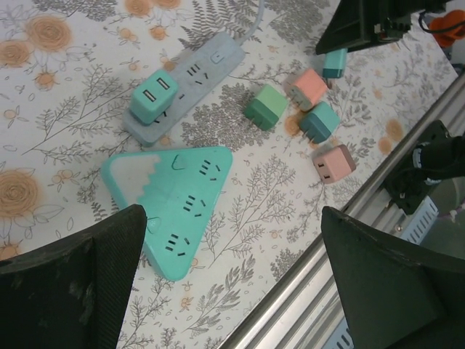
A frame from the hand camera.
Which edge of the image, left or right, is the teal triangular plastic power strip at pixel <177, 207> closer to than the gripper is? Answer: Left.
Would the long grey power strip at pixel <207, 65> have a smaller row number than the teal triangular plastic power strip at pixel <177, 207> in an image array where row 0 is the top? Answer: Yes.
